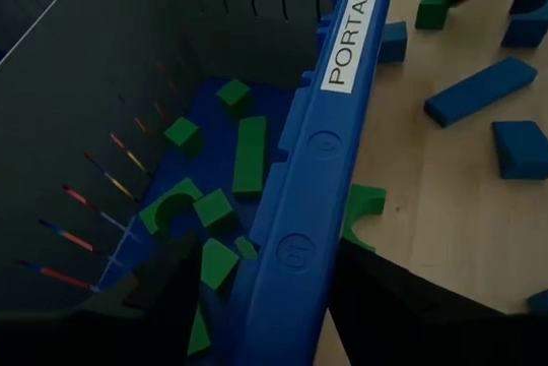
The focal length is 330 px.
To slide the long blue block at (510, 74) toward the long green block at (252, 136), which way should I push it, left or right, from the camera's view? Left.
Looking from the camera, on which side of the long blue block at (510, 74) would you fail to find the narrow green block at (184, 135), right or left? Right.
